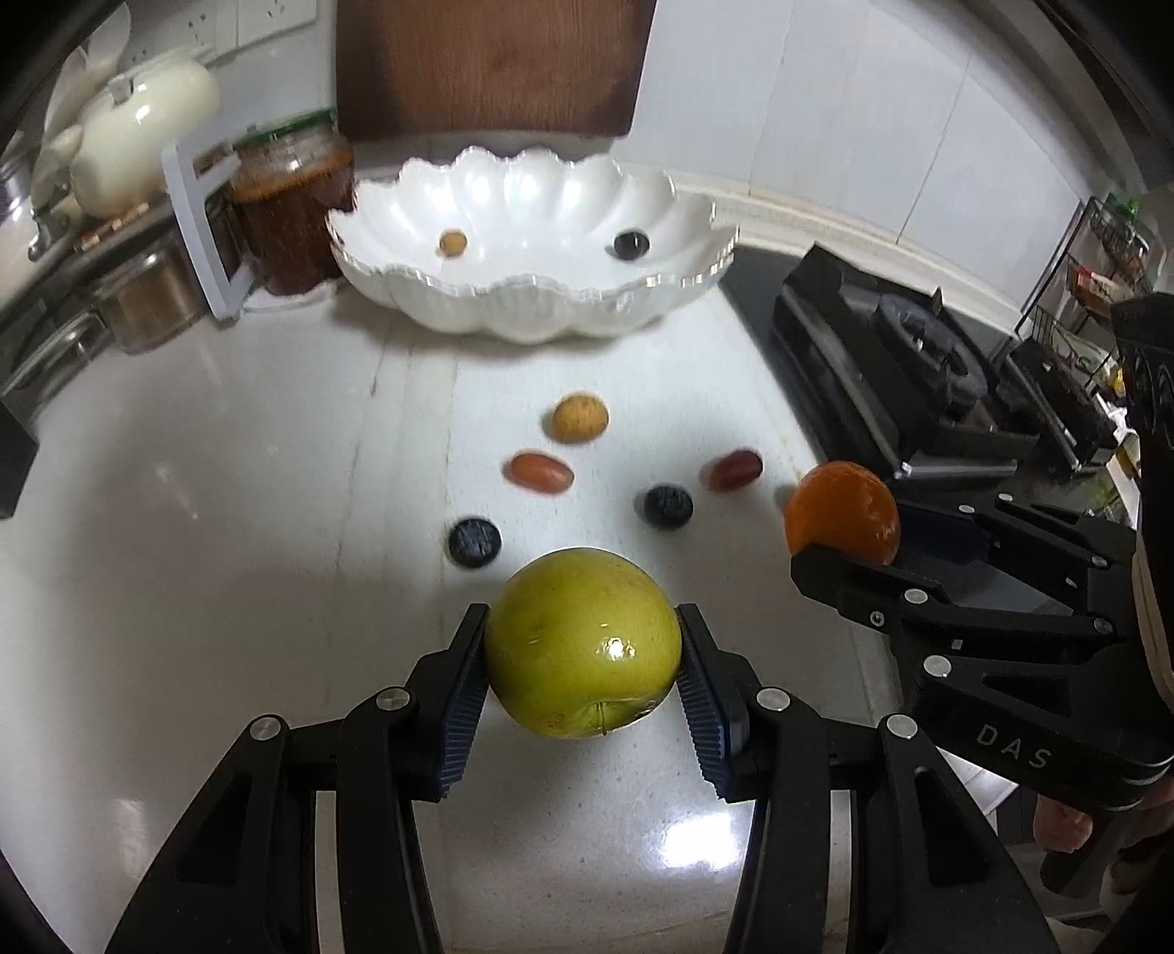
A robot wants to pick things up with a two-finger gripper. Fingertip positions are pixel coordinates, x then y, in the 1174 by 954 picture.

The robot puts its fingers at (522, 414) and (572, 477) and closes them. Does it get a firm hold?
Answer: No

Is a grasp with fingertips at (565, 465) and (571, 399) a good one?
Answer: Yes

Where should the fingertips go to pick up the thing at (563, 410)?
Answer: [[537, 416], [620, 445]]

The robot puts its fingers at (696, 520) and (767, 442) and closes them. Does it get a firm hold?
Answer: No

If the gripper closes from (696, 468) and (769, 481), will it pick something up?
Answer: Yes

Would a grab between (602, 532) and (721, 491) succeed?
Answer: No

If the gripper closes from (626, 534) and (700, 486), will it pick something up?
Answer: Yes

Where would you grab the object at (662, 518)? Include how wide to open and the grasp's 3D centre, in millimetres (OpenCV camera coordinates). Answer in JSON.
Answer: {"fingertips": [[663, 559], [666, 469]], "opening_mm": 50, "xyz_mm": [39, 6, 208]}

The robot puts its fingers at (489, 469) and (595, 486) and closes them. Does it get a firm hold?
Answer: Yes

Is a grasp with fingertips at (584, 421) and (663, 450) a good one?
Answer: No

